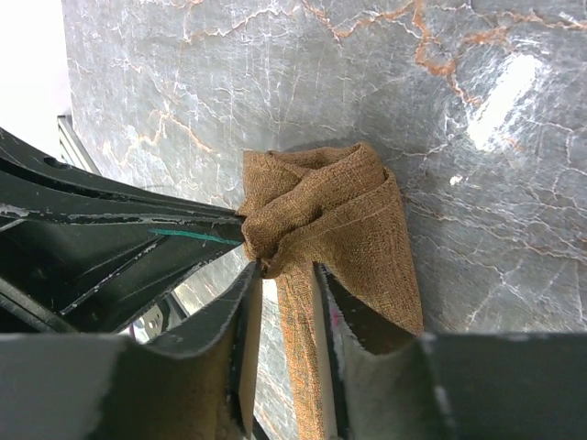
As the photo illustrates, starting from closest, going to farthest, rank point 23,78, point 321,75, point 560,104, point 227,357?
1. point 227,357
2. point 560,104
3. point 321,75
4. point 23,78

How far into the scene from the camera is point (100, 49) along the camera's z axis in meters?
0.369

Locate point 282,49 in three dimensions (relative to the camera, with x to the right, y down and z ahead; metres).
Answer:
(-0.005, -0.086, 0.180)

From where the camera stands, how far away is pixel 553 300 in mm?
117

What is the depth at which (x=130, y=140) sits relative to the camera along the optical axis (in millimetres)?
367

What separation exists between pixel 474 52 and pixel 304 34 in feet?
0.266

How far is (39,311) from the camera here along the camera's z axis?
129 millimetres

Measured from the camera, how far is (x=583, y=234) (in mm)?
107

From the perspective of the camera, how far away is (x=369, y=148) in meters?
0.142

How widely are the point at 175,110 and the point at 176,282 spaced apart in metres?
0.169

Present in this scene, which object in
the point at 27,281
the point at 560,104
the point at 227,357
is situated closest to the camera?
the point at 227,357

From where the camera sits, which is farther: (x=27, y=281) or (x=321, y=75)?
(x=321, y=75)

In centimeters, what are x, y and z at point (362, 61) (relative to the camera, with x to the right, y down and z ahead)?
(2.9, -6.6, 14.8)

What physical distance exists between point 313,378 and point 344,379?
5.37 inches

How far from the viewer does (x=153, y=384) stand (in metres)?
0.041

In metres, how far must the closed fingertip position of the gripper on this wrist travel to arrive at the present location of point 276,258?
0.007

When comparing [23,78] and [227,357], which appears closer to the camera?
[227,357]

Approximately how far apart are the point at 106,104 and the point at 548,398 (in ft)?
1.487

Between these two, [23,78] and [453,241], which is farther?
[23,78]

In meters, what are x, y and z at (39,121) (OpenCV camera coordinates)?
(-0.410, -0.162, 0.577)

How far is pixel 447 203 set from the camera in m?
0.136

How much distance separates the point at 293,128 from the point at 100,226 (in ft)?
0.339

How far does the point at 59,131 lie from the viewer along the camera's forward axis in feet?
1.971

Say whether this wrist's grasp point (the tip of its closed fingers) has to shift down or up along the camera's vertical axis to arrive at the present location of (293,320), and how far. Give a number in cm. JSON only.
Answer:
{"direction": "down", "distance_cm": 3.2}

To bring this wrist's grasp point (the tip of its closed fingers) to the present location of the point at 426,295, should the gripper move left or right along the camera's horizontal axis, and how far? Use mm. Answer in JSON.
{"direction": "right", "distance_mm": 59}

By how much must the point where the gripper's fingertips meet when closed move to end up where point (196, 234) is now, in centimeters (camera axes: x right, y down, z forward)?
(-3.9, -1.5, 0.5)

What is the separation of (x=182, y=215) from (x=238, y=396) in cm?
8.6
